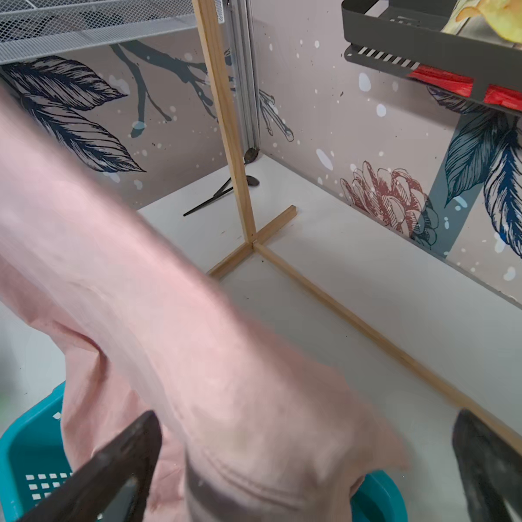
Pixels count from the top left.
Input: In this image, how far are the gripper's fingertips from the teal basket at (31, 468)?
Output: ~39.4 centimetres
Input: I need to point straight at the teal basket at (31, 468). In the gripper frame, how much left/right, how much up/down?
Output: 29.1 centimetres left; 23.8 centimetres down
